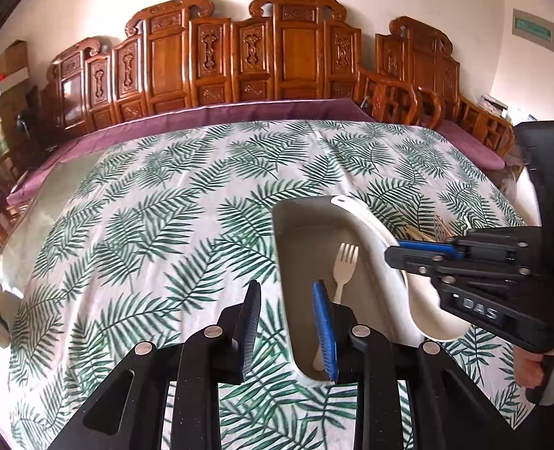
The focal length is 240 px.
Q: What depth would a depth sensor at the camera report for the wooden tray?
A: not visible
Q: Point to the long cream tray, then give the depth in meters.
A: (299,229), 0.315 m
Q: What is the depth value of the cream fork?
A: 0.267 m
